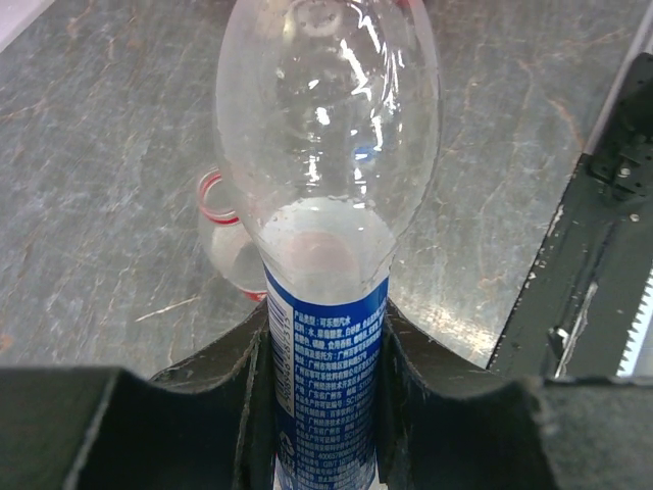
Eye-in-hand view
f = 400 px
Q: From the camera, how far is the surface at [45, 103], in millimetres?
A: 489
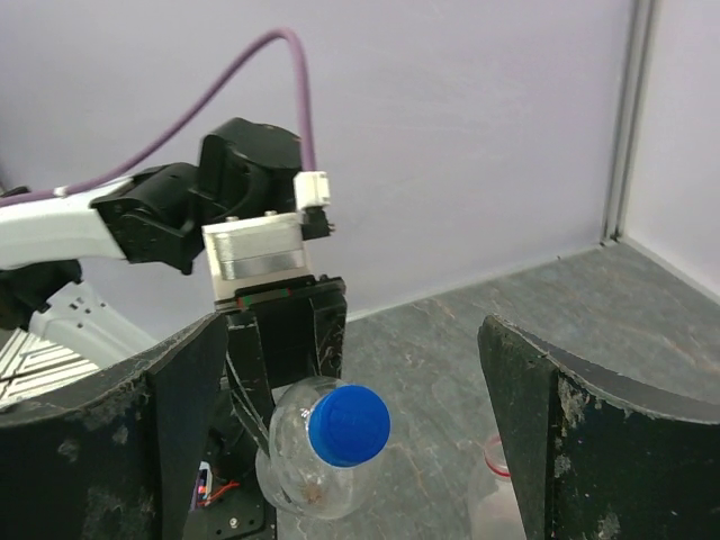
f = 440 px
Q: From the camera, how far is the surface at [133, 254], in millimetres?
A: 347
